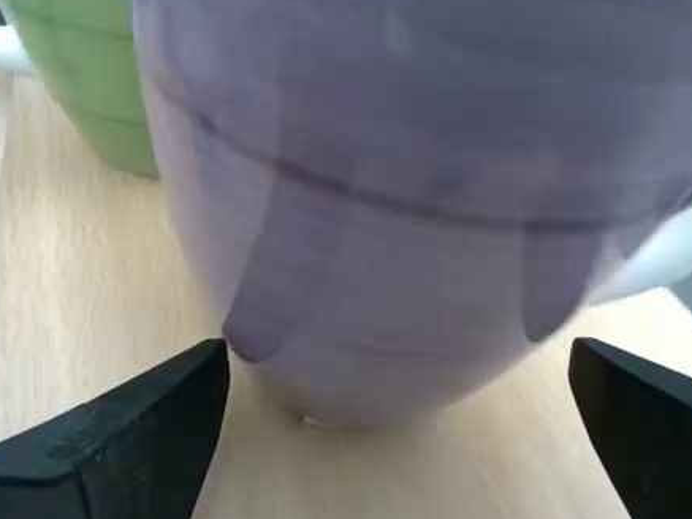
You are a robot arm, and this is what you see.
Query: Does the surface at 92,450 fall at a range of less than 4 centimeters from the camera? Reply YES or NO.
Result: NO
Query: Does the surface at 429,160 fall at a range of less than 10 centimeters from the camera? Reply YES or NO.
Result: YES
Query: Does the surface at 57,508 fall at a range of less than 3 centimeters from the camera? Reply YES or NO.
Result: NO
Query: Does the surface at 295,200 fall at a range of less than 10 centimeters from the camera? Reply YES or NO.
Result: YES
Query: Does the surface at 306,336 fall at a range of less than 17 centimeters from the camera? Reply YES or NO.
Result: YES
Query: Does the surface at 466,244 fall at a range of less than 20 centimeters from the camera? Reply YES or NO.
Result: YES
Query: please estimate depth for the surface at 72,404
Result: The camera sees the surface at 72,404 at a depth of 11.3 centimeters.
